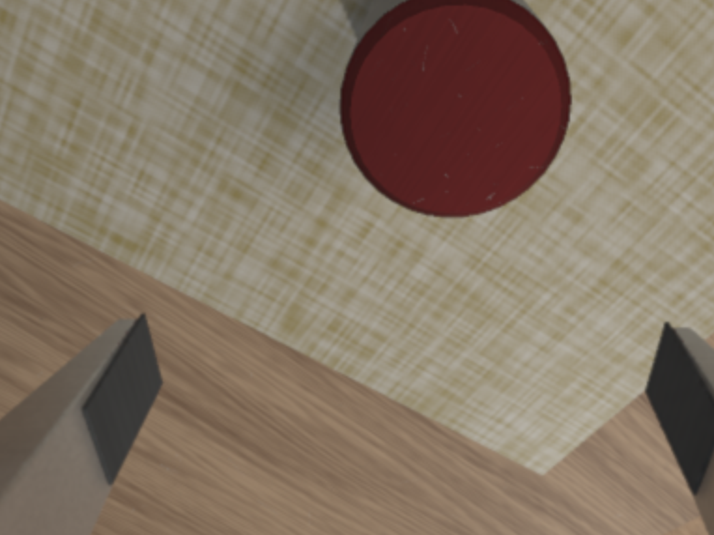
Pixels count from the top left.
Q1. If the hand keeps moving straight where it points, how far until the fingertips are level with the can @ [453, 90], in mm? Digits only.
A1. 115

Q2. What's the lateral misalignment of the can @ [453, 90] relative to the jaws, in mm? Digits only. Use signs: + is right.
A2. 14

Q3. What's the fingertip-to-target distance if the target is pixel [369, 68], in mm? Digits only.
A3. 117

